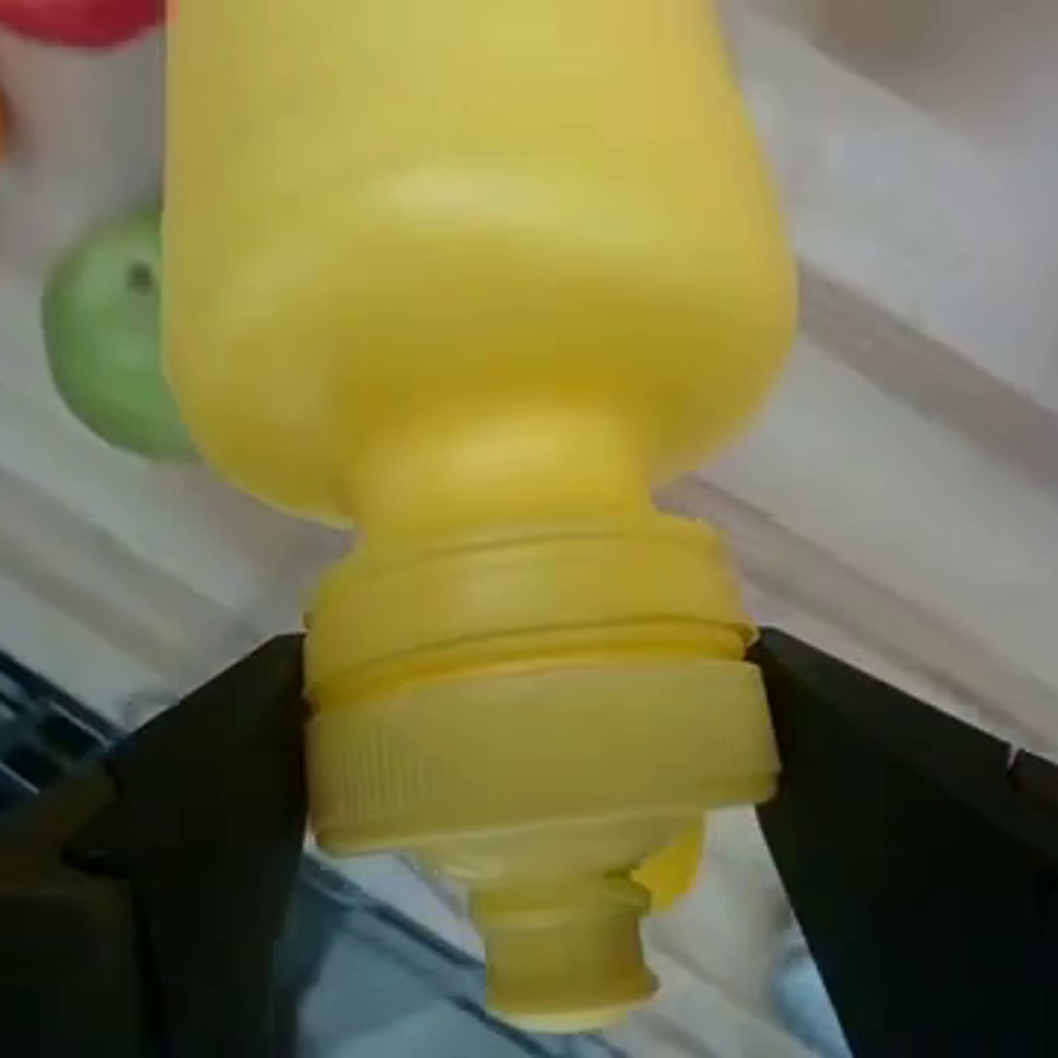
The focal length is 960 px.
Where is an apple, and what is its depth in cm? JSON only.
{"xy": [104, 277], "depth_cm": 28.0}
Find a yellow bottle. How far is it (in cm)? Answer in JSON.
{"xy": [483, 268], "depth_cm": 8.3}
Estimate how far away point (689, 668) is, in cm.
8.1
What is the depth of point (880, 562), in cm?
30.2
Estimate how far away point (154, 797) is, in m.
0.069
